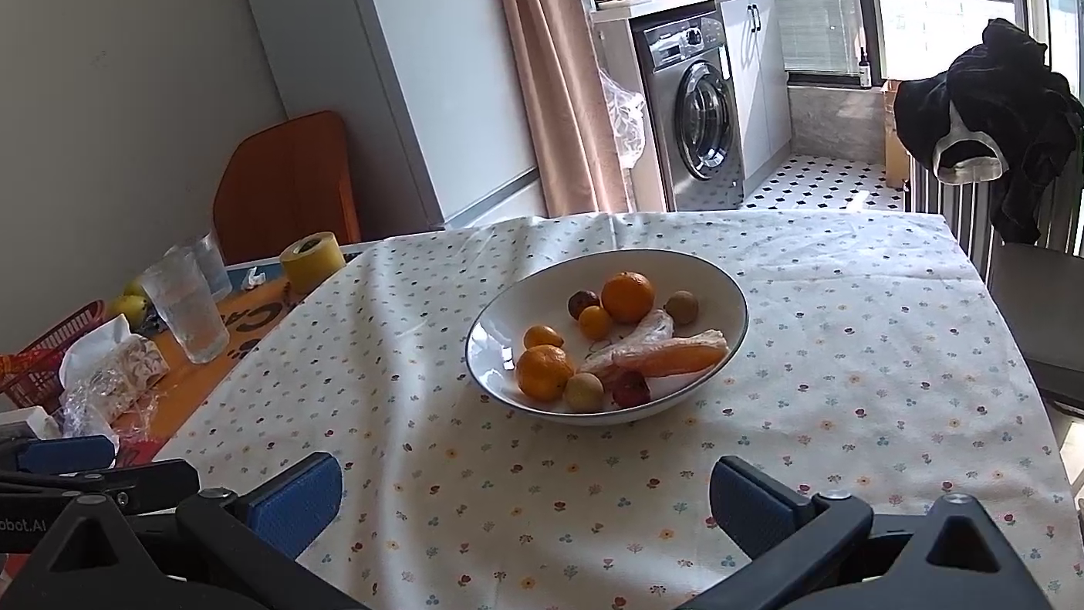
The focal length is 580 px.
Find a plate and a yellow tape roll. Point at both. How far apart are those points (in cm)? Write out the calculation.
Plate: pixel (538, 299), depth ≈ 48.8 cm
Yellow tape roll: pixel (315, 258), depth ≈ 69.7 cm
Offset across the image ≈ 28.4 cm
Depth offset = 69.7 - 48.8 = 20.9 cm
Distance = √(offset across the image² + depth offset²) = √(28.4² + 20.9²) = 35.3 cm
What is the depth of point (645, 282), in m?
0.444
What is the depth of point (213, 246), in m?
0.765
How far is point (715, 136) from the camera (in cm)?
200.8
